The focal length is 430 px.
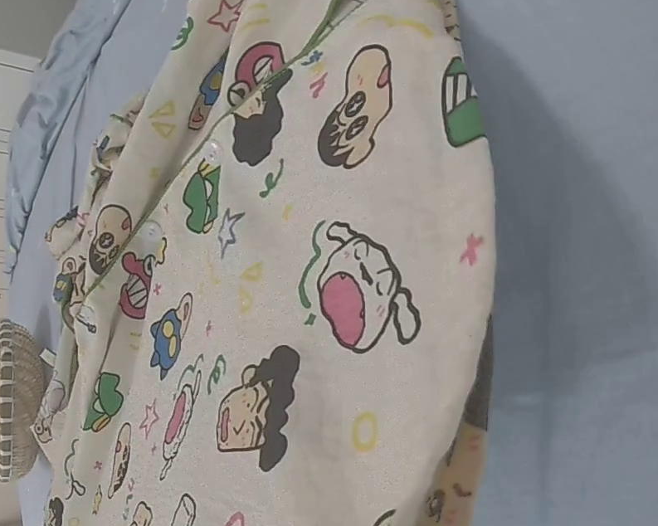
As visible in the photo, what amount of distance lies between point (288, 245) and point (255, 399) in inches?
2.37

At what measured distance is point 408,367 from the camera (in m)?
0.106

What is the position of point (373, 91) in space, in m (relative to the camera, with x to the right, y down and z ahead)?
(0.015, -0.062, 0.158)

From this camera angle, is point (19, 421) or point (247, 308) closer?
point (247, 308)

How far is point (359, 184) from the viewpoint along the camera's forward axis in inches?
5.82

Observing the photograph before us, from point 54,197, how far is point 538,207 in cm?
84.8

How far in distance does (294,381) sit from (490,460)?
70 mm

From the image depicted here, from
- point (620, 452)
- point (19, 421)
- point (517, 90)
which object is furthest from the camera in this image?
point (19, 421)

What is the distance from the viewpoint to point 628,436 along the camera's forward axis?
90 millimetres

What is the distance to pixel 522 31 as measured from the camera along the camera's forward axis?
14.4 centimetres

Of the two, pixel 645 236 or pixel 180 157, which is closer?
pixel 645 236

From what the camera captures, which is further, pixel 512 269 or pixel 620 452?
pixel 512 269

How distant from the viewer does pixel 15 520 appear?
2326 mm

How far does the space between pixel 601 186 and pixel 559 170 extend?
0.047ft

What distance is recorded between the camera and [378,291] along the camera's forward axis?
12.4 centimetres

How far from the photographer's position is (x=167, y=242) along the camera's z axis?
27.6cm

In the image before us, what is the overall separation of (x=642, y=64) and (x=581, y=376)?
0.097 m

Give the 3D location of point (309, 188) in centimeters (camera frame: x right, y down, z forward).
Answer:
(-0.7, -2.8, 17.0)

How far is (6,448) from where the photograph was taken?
51.6cm

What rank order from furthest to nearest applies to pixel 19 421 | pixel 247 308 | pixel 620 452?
pixel 19 421 > pixel 247 308 > pixel 620 452

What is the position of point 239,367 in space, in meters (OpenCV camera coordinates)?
(-0.038, 0.042, 0.176)

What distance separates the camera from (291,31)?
0.741 ft

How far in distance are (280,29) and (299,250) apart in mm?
139
